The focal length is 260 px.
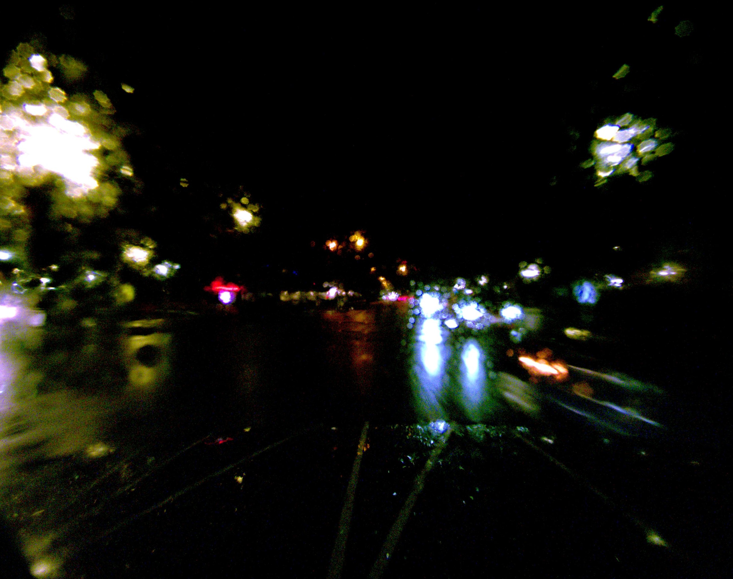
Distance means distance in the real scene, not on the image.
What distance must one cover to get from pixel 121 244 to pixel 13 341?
2169 inches

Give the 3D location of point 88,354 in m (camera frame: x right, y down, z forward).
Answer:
(-8.48, 1.87, 7.82)

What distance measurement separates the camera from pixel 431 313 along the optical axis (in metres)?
16.3

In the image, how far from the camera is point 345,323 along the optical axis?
14399 millimetres

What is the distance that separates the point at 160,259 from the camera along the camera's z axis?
53.9m

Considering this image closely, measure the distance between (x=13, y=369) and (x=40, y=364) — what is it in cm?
40

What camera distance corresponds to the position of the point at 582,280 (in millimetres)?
65136

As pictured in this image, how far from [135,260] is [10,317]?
43083 millimetres

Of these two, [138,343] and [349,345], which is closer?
[349,345]

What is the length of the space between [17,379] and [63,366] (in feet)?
3.17

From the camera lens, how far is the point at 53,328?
14224mm

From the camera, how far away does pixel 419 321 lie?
14339 millimetres

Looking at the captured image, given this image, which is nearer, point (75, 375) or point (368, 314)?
point (75, 375)

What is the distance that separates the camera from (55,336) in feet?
36.5

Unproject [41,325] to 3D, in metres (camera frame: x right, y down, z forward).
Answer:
(-17.91, 1.82, 14.12)

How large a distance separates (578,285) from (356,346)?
78687 millimetres

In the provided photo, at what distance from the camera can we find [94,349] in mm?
8481

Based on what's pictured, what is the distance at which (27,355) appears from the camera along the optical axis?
7.90 metres

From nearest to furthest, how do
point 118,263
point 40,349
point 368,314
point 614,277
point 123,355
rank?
point 123,355 < point 40,349 < point 368,314 < point 118,263 < point 614,277

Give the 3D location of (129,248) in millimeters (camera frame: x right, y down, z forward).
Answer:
(-48000, -8856, 51917)

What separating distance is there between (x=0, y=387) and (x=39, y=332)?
11738 millimetres

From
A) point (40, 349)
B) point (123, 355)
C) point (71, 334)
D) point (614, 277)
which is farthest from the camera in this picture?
point (614, 277)
